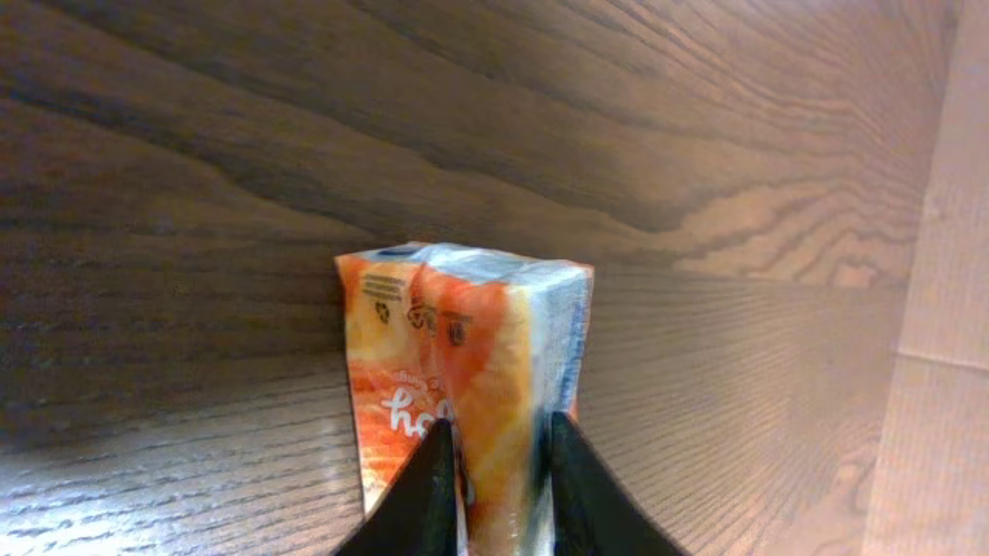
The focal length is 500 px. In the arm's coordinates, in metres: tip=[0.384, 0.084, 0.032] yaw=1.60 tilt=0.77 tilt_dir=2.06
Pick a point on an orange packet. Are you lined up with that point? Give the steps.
Orange packet: at (462, 334)
Spot straight below the gripper: (488, 459)
Offset right in the image ≈ -0.010 m
Offset up in the image ≈ 0.026 m
Image right, in the arm's axes = (cos(yaw), sin(yaw)) = (cos(1.60), sin(1.60)) = (-0.029, 1.000)
Image up, in the arm's axes = (-sin(yaw), cos(yaw)) = (-1.000, -0.029)
Move = offset right × image right + offset up × image up = -0.010 × (-0.029, 1.000) + 0.026 × (-1.000, -0.029) = (-0.026, -0.011) m
Goal = tip + move = (0.384, 0.084) + (-0.026, -0.011) = (0.358, 0.073) m
Distance to move = √((-0.026)² + (-0.011)²) = 0.028 m
Lined up (within 0.02 m)? 0.028 ≥ 0.02, so no
